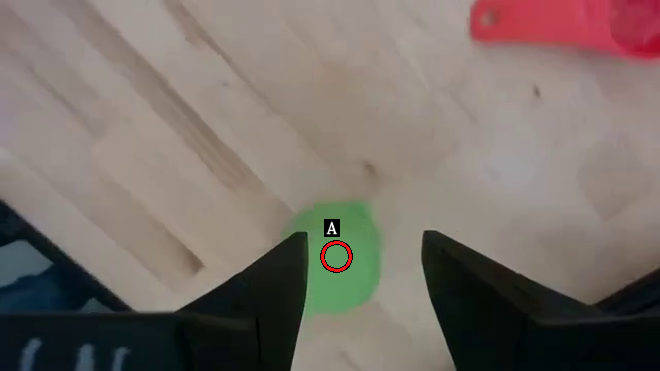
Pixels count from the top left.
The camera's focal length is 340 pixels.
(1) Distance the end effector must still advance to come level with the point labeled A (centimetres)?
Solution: approximately 11.0cm
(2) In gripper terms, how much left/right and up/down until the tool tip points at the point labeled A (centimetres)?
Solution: left 0.8cm; down 7.5cm
